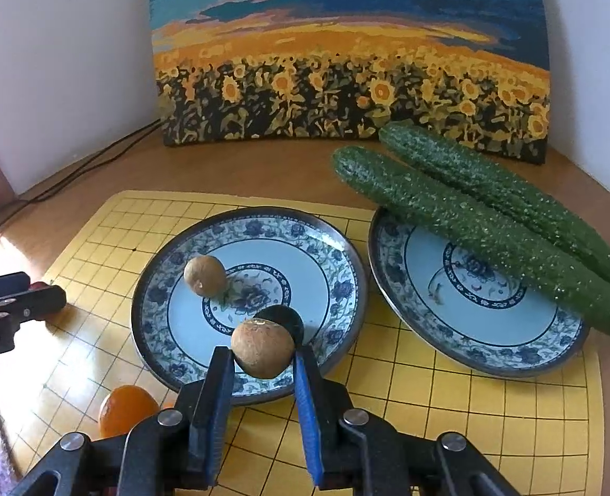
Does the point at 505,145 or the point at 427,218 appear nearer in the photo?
the point at 427,218

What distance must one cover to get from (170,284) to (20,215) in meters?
0.348

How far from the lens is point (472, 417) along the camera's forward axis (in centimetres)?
14.0

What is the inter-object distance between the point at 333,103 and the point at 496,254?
248 millimetres

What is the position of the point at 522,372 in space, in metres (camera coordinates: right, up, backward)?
(0.119, -0.062, -0.135)

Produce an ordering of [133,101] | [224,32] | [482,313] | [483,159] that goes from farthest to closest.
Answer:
1. [133,101]
2. [224,32]
3. [483,159]
4. [482,313]

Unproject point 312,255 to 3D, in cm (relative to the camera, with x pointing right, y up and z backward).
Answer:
(0.5, -0.5, -22.1)

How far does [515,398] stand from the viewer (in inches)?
5.61

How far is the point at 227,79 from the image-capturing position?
0.340m

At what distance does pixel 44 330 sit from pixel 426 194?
298mm

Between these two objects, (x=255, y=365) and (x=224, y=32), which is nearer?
(x=255, y=365)

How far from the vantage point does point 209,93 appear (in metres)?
0.349

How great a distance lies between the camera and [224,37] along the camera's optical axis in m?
0.315

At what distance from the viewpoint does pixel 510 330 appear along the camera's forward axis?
0.549 ft

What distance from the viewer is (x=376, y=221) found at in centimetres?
22.0

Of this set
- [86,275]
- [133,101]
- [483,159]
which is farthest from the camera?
[133,101]

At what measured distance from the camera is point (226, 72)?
335mm

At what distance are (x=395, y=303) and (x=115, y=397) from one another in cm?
15.5

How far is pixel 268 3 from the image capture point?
0.291 meters

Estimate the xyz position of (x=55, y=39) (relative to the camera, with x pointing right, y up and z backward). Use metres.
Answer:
(-0.344, 0.318, -0.291)

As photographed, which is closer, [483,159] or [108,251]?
[483,159]

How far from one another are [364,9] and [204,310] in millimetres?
342

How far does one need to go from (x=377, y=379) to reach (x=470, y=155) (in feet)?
0.550
